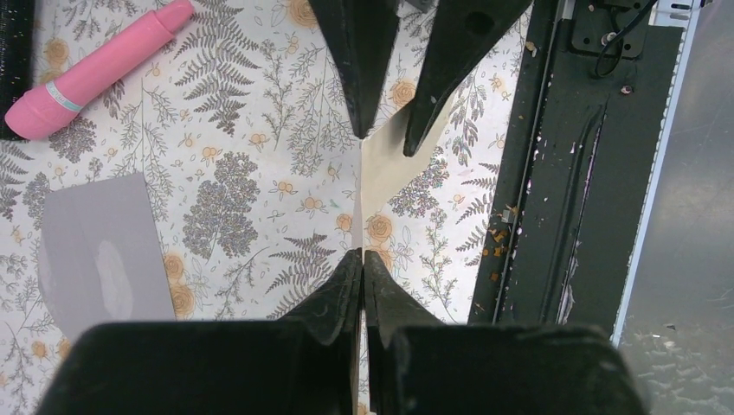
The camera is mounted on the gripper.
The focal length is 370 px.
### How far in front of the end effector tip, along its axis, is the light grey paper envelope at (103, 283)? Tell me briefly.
The axial distance from the jaws to the light grey paper envelope at (103, 283) is 13.8cm.

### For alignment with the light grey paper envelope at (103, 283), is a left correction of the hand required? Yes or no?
Yes.

